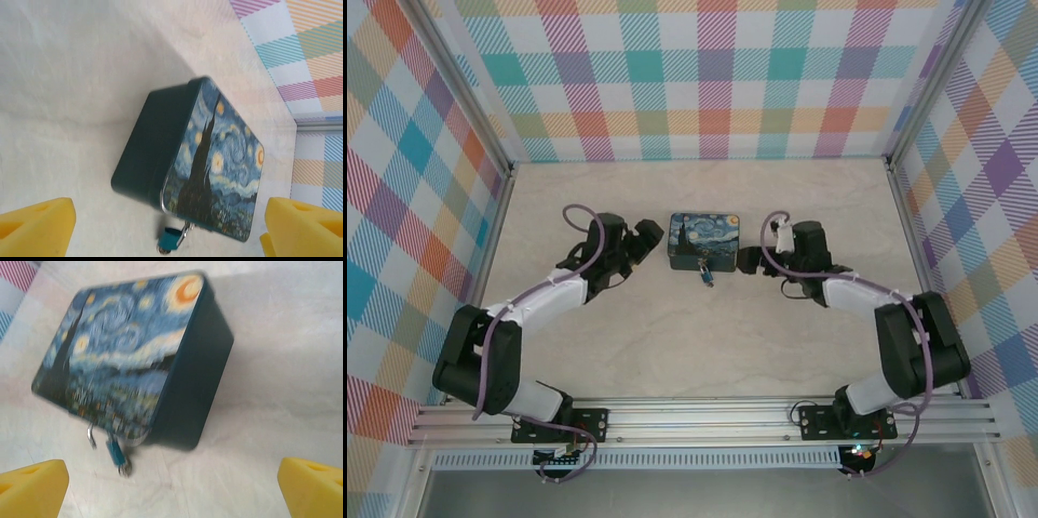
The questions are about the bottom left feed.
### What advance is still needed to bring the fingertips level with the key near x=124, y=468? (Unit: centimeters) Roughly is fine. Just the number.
9

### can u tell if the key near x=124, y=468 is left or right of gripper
left

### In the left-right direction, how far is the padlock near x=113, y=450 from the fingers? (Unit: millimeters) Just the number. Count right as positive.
-56

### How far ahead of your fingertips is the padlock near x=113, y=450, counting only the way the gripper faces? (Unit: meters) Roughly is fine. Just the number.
0.09

